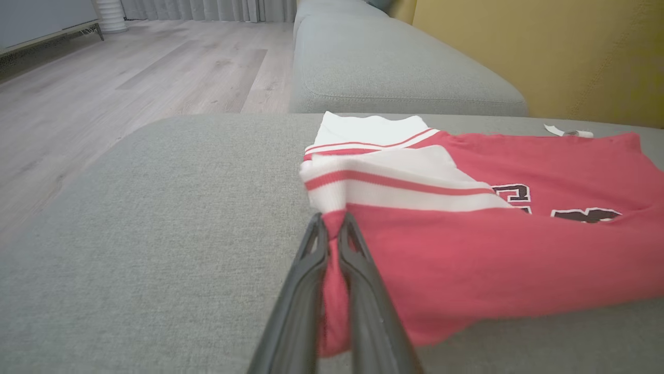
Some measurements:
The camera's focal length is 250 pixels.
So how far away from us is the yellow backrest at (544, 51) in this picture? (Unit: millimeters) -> Approx. 582 mm
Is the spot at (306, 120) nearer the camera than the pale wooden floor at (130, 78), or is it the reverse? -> The spot at (306, 120)
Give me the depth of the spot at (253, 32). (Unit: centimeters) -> Approx. 250.7 cm
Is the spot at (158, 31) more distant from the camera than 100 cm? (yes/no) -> Yes
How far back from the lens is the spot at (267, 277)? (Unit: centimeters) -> Approx. 16.7 cm
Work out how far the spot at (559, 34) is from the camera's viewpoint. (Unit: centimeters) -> Approx. 54.1 cm
